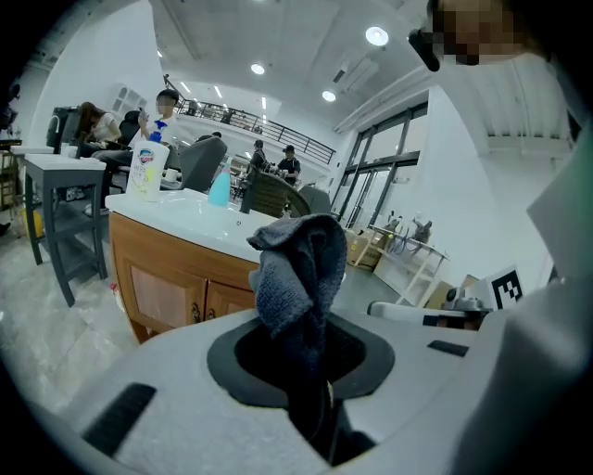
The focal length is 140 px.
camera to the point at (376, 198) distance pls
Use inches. Maybe 134.4 in.
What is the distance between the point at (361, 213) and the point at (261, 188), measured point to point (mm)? Roughly 3687 mm in a straight line.
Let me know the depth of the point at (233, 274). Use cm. That's 27.1 cm.
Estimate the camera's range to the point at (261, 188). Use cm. Somewhere near 81.6 cm.
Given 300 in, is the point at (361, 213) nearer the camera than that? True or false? True.
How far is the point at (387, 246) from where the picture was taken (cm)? The camera is 197.4 cm from the point at (387, 246).
